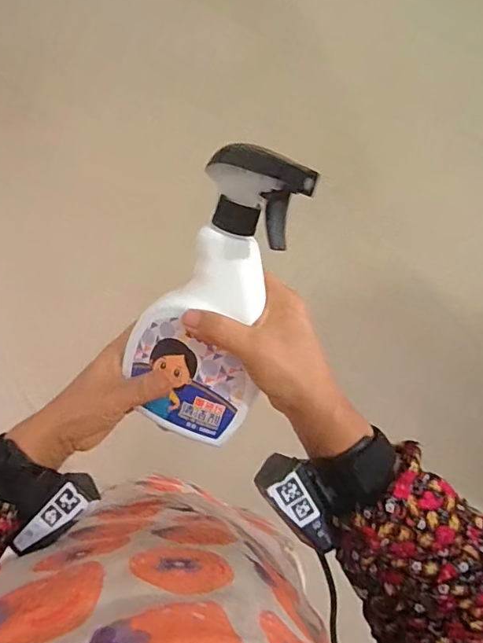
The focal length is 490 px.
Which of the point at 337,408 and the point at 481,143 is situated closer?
the point at 337,408

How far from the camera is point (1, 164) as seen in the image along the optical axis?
1580mm

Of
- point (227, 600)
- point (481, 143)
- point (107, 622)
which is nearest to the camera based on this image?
point (107, 622)

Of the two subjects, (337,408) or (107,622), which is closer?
(107,622)

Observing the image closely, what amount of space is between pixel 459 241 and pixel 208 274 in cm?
190.3

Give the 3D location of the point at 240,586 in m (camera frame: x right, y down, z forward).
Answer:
(-0.001, 0.151, 0.293)

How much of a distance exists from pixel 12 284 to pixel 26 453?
135.4 cm

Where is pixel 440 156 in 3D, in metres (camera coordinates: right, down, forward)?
(0.817, -0.680, 2.022)

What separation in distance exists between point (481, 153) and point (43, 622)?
215.5 centimetres

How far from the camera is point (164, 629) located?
233 mm

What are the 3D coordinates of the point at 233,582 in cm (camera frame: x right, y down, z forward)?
(-0.5, 14.9, 29.4)

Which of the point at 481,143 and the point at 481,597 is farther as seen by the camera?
the point at 481,143

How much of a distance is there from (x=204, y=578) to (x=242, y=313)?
166 mm

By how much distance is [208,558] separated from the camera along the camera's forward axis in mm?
322

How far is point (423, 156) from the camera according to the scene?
2058 millimetres

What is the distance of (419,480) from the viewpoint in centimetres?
34.5

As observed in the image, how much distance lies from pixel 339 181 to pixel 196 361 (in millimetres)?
2026

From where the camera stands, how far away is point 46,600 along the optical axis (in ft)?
0.845

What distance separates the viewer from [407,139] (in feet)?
6.858

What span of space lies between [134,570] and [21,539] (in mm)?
141

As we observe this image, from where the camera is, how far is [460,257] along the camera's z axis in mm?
1991

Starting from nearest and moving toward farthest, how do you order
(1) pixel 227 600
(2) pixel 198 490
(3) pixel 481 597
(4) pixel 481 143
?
(1) pixel 227 600 → (3) pixel 481 597 → (2) pixel 198 490 → (4) pixel 481 143

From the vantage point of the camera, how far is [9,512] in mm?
380
